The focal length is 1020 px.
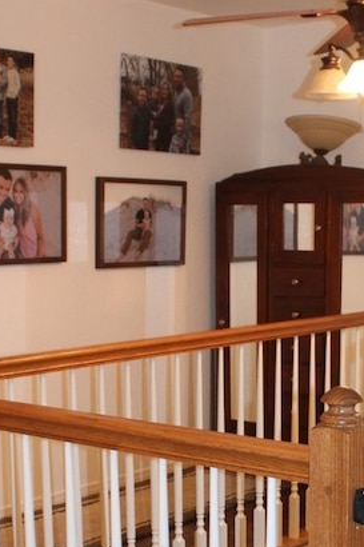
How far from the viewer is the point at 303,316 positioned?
5.68 meters

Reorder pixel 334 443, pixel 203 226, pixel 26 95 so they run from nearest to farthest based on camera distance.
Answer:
pixel 334 443
pixel 26 95
pixel 203 226

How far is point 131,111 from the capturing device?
5475 mm

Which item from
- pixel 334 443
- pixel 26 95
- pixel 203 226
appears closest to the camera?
pixel 334 443

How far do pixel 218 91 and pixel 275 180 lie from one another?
0.69m

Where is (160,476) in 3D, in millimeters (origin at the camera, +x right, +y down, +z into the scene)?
(-46, 428, 2124)

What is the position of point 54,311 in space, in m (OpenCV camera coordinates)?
(-0.63, 0.19, 5.11)

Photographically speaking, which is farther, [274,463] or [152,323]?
[152,323]

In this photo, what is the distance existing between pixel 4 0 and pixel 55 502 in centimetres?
230

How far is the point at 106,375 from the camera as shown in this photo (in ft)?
16.8

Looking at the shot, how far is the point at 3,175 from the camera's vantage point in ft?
15.9

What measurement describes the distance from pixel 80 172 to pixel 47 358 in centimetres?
204

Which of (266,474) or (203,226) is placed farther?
(203,226)

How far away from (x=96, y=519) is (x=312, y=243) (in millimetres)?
1917

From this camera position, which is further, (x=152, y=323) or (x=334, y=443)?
(x=152, y=323)

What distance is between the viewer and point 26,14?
497 centimetres

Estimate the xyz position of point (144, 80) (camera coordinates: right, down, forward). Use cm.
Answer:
(-19, -101, 557)

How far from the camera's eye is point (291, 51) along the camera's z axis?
631cm

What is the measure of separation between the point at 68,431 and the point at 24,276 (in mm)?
2843

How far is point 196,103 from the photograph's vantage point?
5.89 meters

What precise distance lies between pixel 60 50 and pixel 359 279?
6.28ft

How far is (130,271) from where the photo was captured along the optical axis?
18.1 feet

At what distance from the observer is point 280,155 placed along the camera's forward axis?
636 cm
